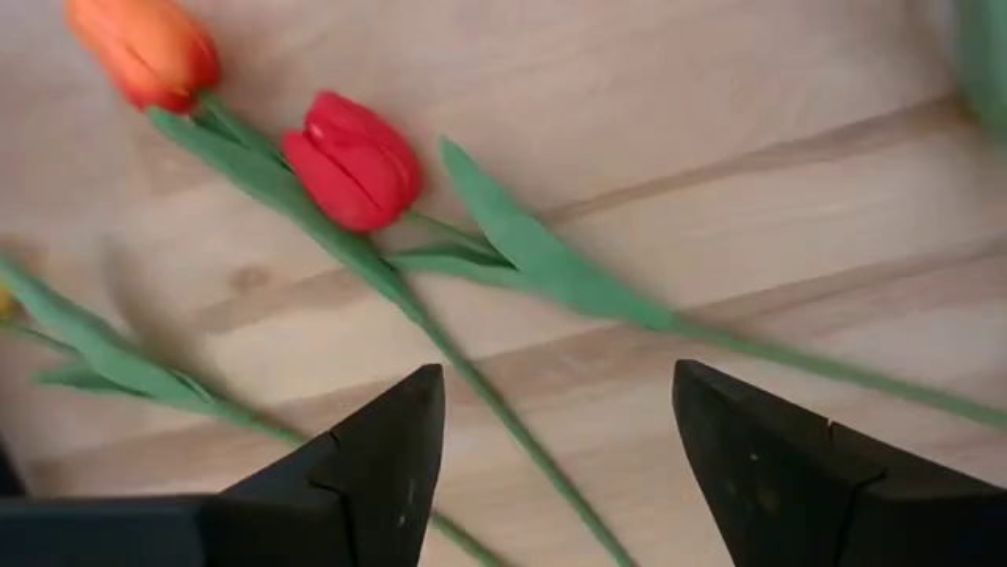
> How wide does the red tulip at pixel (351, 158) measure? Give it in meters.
Something like 0.05 meters.
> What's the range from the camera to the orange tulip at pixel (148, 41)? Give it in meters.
It's roughly 0.16 meters from the lens.
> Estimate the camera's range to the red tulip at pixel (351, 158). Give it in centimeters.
That's 17 centimeters.
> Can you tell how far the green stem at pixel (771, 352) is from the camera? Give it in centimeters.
It's 19 centimeters away.
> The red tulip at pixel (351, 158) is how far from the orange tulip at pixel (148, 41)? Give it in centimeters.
They're about 7 centimeters apart.
